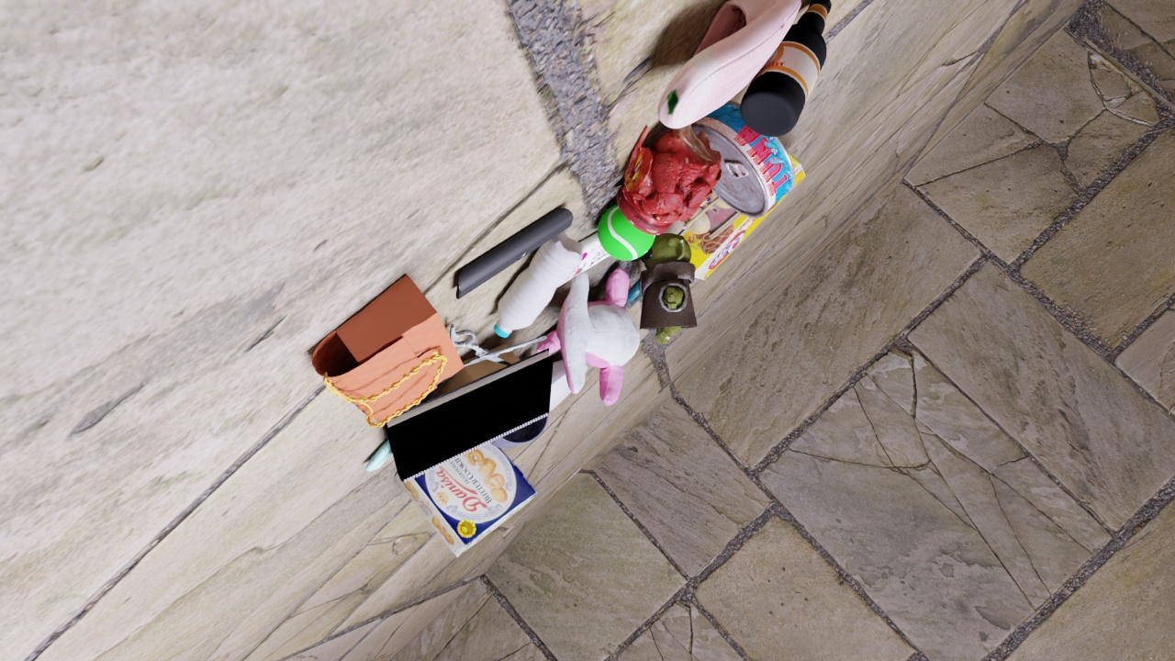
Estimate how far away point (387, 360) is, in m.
0.74
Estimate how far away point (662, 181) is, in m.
0.84
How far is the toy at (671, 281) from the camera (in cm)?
117.4
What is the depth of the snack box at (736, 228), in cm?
130.2
